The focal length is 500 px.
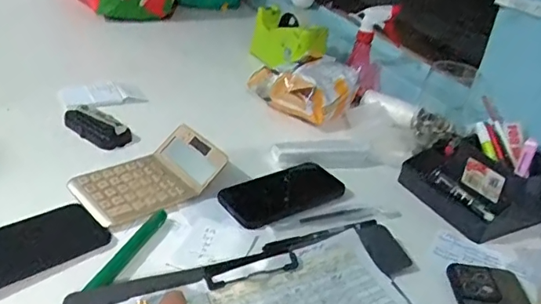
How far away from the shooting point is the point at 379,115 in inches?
33.17

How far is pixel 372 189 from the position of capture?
658 millimetres

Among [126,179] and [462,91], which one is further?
[462,91]

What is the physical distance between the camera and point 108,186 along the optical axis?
0.59 metres

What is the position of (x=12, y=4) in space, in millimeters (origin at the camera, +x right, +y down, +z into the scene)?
(-671, -384, 1298)

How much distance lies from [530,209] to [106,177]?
518 mm

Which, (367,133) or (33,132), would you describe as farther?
(33,132)

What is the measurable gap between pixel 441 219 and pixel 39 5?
1.14m

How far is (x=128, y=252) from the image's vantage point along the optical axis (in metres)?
0.52

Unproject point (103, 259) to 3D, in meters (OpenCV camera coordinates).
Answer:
(-0.168, 0.109, 0.505)

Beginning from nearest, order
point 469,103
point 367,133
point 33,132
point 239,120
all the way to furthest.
1. point 469,103
2. point 367,133
3. point 239,120
4. point 33,132

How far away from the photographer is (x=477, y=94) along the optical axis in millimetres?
726

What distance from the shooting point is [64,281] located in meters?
0.47

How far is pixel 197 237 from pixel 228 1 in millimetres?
910

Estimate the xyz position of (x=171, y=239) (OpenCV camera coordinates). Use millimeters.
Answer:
(-108, 95, 542)

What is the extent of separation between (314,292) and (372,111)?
436mm

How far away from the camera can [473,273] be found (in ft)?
1.76

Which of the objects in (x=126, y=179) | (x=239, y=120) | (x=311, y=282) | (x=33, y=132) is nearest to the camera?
(x=311, y=282)

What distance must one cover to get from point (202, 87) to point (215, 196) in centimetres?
63.6

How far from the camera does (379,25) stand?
2.883 ft

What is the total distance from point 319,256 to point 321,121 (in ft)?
1.04

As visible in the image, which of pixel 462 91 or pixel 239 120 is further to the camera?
pixel 239 120

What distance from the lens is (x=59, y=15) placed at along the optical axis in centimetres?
127.9
